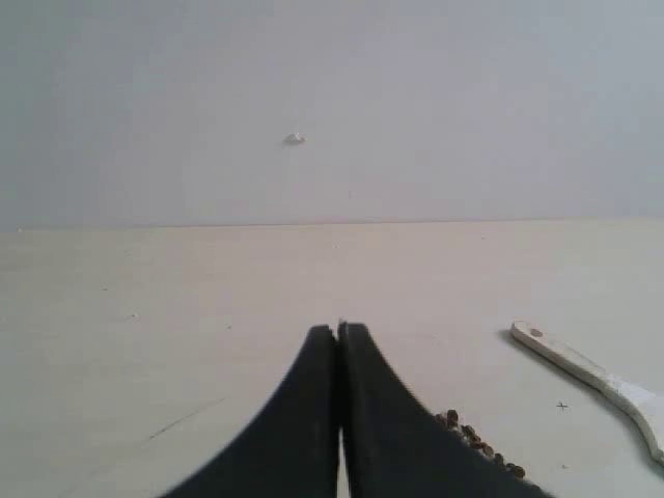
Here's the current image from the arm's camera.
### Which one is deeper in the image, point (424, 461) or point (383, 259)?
point (383, 259)

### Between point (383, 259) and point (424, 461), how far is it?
58.7 cm

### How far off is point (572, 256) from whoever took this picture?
71.1 cm

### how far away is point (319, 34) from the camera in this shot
62.0 cm

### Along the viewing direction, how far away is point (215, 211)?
69.0 cm

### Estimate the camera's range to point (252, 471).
6.4 cm

